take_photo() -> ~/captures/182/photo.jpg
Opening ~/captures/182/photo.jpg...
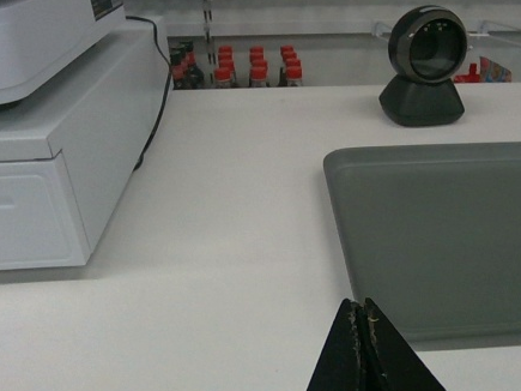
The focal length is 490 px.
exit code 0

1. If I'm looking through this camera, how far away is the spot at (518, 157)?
48.8cm
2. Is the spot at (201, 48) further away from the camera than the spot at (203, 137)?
Yes
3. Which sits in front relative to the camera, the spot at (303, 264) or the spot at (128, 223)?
The spot at (303, 264)
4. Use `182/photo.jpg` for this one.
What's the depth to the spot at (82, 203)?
35.1cm
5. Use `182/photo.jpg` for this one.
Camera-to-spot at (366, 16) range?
115.6cm
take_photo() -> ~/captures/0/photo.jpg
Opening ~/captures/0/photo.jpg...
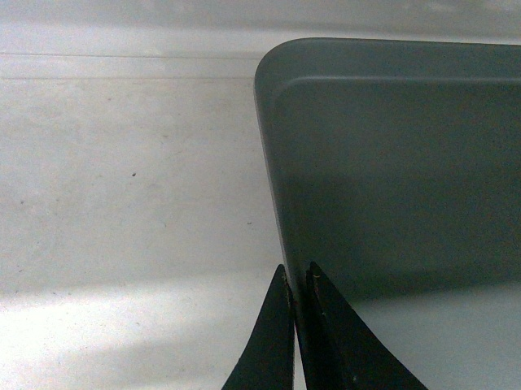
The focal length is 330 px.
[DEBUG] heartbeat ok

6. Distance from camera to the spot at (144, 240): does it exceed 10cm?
Yes
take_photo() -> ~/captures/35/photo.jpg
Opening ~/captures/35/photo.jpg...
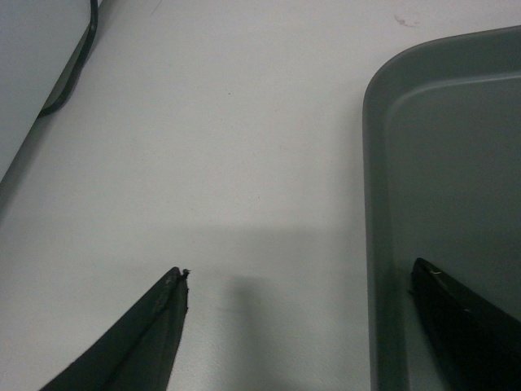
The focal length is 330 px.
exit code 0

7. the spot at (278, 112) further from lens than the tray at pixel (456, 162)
Yes
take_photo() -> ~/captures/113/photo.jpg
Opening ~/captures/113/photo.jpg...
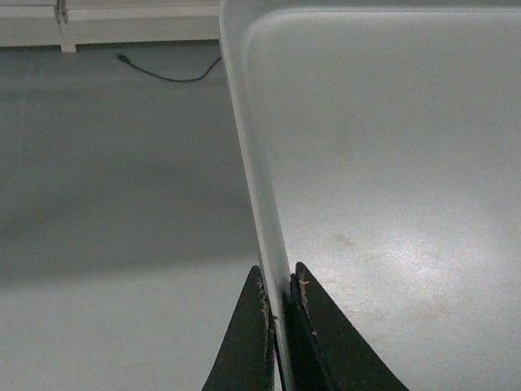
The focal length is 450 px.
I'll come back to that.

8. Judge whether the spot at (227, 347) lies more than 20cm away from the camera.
No
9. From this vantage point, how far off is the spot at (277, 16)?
14.6cm
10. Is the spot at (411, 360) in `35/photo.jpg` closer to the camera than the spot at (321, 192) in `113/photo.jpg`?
Yes
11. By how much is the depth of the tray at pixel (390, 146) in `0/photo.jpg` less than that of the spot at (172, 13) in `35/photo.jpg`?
9.0cm
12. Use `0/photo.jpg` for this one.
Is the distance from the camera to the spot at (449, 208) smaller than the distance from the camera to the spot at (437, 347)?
No
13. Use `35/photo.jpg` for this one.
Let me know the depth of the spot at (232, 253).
12.6cm
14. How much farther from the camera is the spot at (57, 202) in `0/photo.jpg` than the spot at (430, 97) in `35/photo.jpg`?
8.9cm
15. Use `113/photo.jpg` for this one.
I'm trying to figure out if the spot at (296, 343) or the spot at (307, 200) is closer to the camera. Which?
The spot at (296, 343)
